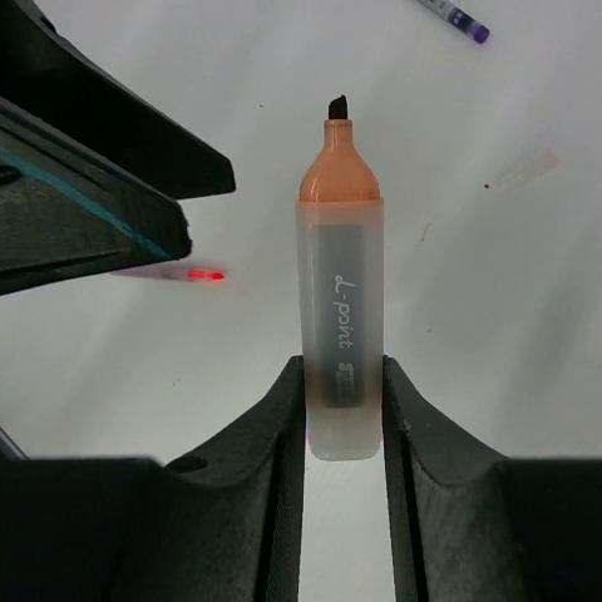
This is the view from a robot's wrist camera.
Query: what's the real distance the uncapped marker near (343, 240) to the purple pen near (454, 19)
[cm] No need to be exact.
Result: around 26 cm
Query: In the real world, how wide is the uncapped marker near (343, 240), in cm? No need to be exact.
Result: around 2 cm
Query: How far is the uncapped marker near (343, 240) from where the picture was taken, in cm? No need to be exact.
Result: around 13 cm
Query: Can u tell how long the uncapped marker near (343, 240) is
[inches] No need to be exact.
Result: around 4 in
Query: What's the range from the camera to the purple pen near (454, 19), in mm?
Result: around 314 mm
